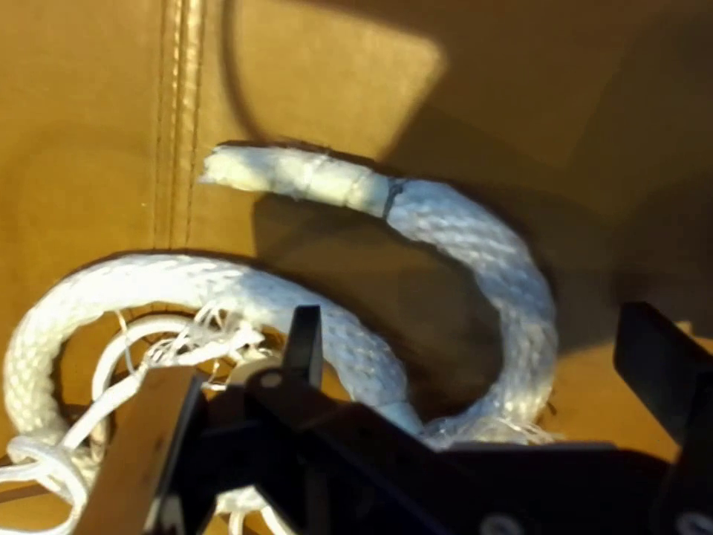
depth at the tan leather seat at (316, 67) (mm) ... 159
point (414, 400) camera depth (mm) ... 208
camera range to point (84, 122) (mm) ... 170
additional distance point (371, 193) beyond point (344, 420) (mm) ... 73
